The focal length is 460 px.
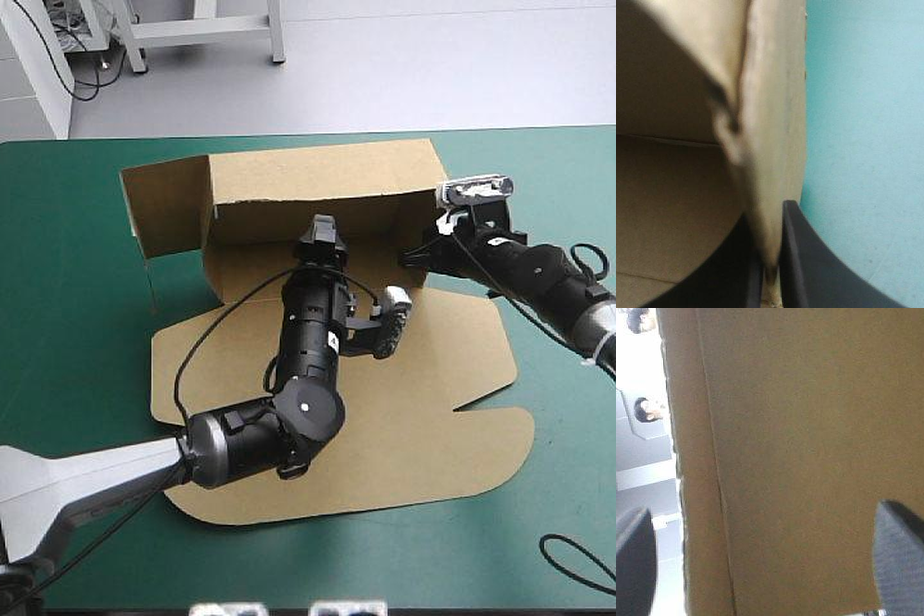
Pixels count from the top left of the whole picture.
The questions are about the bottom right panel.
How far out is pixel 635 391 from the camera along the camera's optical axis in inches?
222.02

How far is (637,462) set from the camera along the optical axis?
6025mm

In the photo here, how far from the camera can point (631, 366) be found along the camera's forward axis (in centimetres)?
550.0

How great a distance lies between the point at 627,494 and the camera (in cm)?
586.1

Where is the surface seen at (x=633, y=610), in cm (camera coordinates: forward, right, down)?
(10.5, -3.0, 3.3)

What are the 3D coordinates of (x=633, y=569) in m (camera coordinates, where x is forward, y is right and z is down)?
(0.103, -0.030, 0.023)

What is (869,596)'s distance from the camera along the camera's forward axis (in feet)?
0.81

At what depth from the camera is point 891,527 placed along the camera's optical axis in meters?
0.11

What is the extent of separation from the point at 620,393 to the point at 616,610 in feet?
19.23

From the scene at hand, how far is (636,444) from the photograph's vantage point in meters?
5.91

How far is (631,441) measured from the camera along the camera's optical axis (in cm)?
587.4

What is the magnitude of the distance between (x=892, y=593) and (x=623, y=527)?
6.3 cm

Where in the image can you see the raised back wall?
[838, 401]
